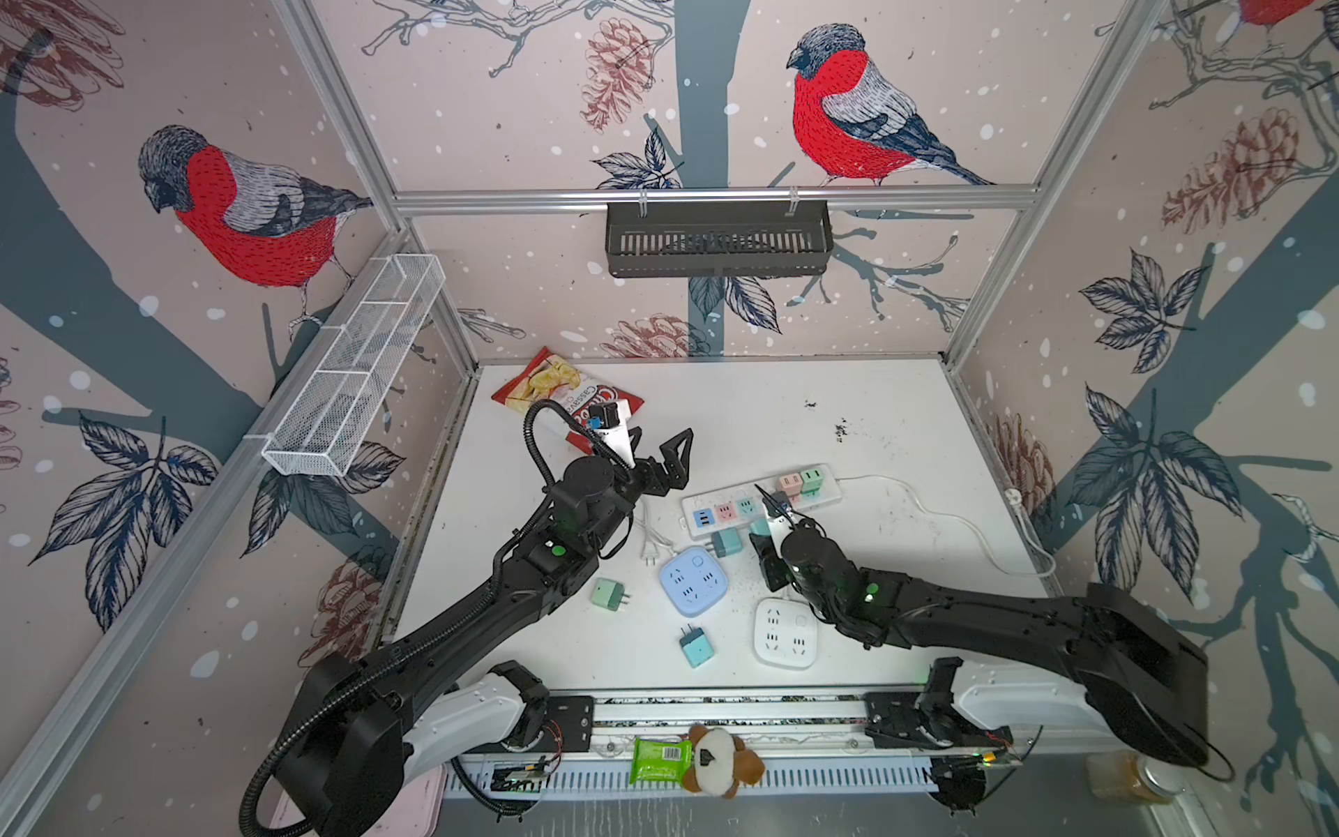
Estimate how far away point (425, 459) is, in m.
1.12
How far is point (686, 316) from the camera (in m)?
1.19
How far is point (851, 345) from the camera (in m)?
1.26
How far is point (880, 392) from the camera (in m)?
1.18
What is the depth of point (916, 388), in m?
1.19
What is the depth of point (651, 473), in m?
0.67
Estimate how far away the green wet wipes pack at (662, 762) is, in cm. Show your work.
Edge pixels: (632, 761), (693, 762)
True span ~ 8.5 cm
Apparent span = sqrt((693 - 632)**2 + (762 - 761)**2) = 61 px
Focal length ~ 510 px
Depth = focal length * true span / apparent span = 510 * 8.5 / 61 = 71.1 cm
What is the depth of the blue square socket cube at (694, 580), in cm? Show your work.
Edge pixels: (667, 594), (721, 565)
True span ~ 10.5 cm
Apparent span = sqrt((721 - 667)**2 + (594 - 565)**2) = 61 px
Depth = focal length * true span / apparent span = 510 * 10.5 / 61 = 87.8 cm
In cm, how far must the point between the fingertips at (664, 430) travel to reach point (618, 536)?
17.7
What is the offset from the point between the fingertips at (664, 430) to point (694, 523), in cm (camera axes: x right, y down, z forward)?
4.7, 17.9, 16.6
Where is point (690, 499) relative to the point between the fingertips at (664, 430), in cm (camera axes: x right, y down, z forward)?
4.1, 14.1, 20.1
